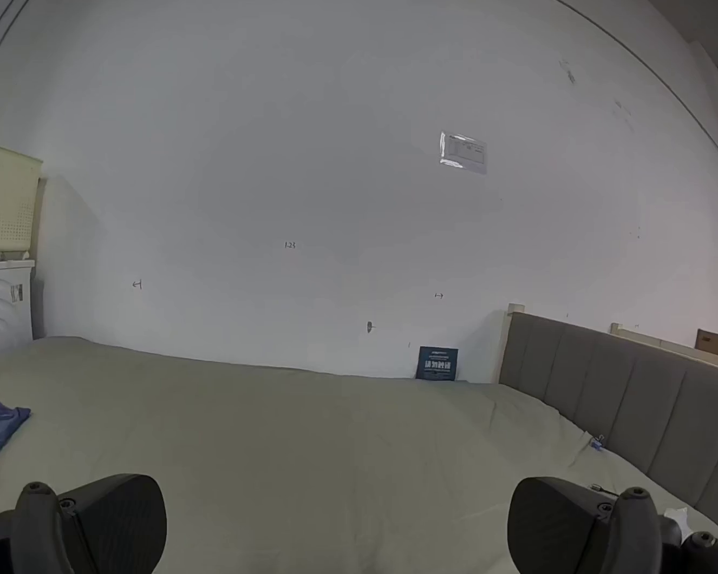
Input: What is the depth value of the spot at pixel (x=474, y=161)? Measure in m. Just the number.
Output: 1.233
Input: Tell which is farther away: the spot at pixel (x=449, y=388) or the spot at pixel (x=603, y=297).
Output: spot at pixel (x=603, y=297)
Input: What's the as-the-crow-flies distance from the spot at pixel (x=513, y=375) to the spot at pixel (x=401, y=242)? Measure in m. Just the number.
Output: 0.685
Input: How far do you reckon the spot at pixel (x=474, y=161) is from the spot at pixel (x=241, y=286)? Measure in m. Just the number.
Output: 1.100
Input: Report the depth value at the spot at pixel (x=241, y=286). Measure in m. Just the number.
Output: 1.122
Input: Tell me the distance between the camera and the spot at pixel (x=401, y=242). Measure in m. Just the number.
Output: 1.200
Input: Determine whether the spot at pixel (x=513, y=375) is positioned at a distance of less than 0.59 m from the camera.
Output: Nope.
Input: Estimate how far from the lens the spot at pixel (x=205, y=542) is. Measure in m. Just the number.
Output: 0.265
